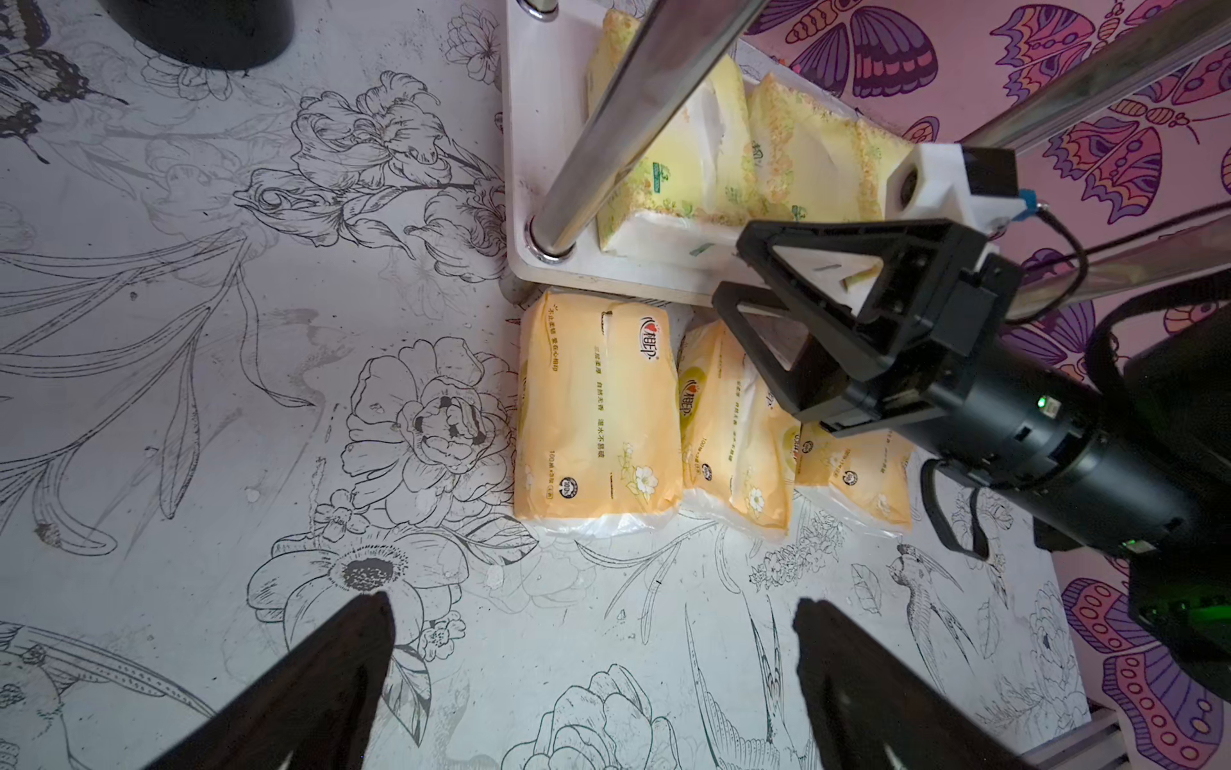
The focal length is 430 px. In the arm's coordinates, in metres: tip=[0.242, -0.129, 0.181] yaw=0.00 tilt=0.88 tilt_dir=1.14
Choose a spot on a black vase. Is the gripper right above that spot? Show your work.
Black vase: pixel (211, 33)
Spot straight below the gripper: (456, 563)
Offset right in the picture ≈ -0.153 m
Offset up in the picture ≈ 0.249 m
Picture right, in the arm's axes = (cos(yaw), sin(yaw)) = (cos(0.00), sin(0.00)) = (1.000, 0.000)
Picture up, in the arm's axes = (-sin(yaw), cos(yaw)) = (0.000, 1.000)
Move = offset right * picture right + offset up * picture up = -0.153 * (1.000, 0.000) + 0.249 * (0.000, 1.000) = (-0.153, 0.249) m
New position = tip + move = (0.242, -0.129) + (-0.153, 0.249) = (0.089, 0.120) m
Distance to move = sqrt((-0.153)^2 + 0.249^2) = 0.292 m
Lined up (within 0.02 m)? 0.292 >= 0.02, so no
